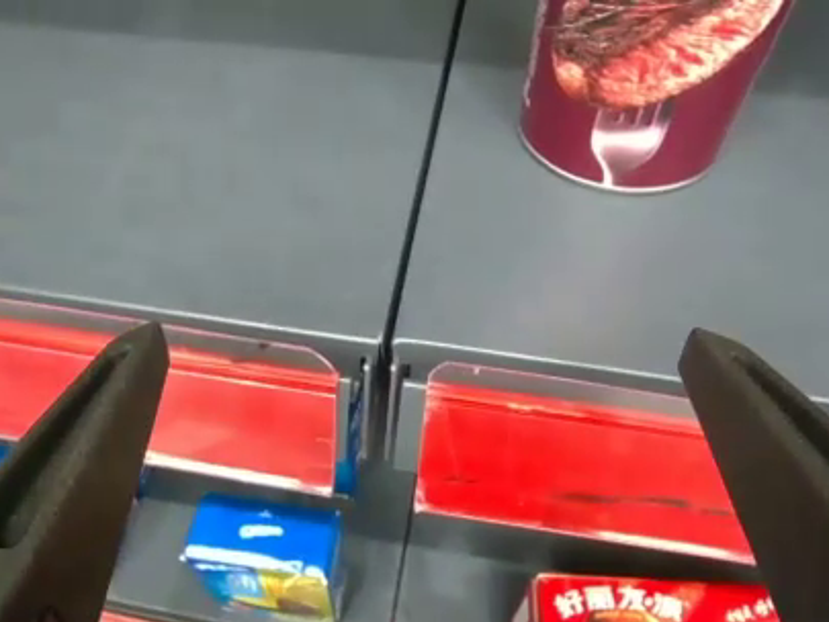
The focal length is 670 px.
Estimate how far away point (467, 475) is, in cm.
19.2
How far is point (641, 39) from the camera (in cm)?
18.4
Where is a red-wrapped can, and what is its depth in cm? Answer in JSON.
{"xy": [645, 64], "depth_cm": 18.9}
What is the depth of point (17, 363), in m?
0.200
